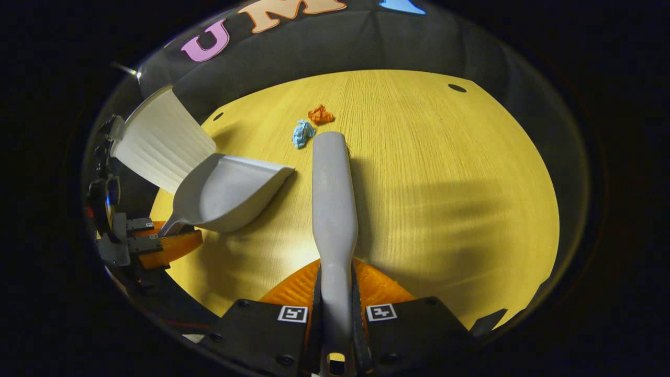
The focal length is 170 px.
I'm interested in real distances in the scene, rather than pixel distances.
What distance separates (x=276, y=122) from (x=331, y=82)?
0.618ft

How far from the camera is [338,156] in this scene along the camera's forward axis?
0.467 ft

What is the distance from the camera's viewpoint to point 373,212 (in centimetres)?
17.2

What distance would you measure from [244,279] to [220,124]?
0.502 m

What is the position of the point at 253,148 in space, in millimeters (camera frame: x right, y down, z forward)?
(-140, -116, 273)

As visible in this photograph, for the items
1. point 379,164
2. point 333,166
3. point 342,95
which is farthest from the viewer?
point 342,95

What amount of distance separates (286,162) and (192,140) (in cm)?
20.9

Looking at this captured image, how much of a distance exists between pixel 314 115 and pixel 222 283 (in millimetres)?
321

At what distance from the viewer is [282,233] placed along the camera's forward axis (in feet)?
0.624

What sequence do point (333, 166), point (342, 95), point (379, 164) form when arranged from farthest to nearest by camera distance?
1. point (342, 95)
2. point (379, 164)
3. point (333, 166)

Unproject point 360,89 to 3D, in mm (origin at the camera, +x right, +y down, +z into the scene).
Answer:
(62, -268, 276)

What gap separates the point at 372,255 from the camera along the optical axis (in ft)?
0.507

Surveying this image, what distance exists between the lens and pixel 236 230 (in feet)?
0.691

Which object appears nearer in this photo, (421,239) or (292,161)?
(421,239)

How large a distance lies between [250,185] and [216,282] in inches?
7.00

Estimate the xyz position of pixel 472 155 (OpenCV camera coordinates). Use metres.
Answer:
(0.189, -0.076, 0.164)

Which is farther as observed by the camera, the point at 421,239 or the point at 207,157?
the point at 207,157

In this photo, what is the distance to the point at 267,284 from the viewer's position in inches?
6.66

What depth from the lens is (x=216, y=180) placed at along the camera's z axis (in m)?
0.258

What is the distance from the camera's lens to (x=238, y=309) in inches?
2.41

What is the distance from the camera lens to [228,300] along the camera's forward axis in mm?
171

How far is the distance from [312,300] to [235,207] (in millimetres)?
134

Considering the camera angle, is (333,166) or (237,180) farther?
(237,180)
